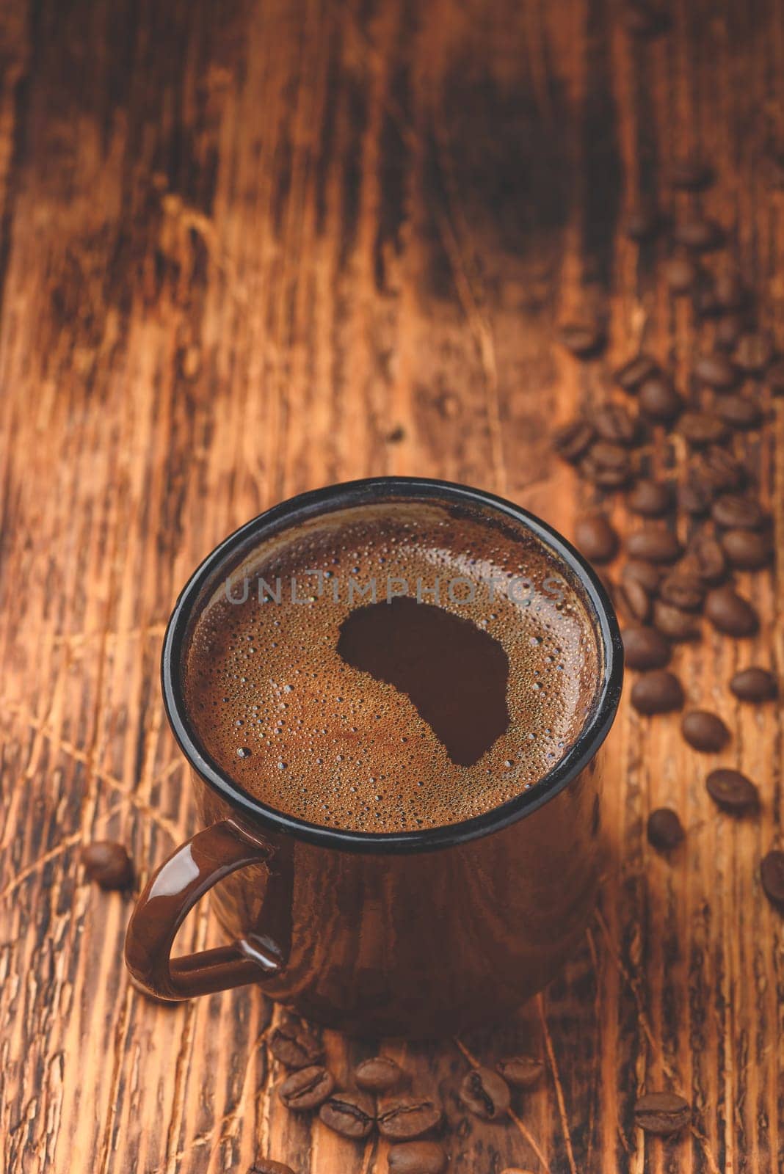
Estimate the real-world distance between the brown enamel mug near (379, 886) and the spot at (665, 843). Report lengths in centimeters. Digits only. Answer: 10
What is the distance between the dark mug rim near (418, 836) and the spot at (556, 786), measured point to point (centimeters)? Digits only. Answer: 3
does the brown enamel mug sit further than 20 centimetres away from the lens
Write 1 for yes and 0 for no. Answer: 1
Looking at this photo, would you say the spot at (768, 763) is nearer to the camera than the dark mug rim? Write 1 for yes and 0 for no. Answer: 0
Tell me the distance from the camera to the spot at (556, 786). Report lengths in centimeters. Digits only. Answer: 36
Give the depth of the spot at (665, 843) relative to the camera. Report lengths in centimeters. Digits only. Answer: 43
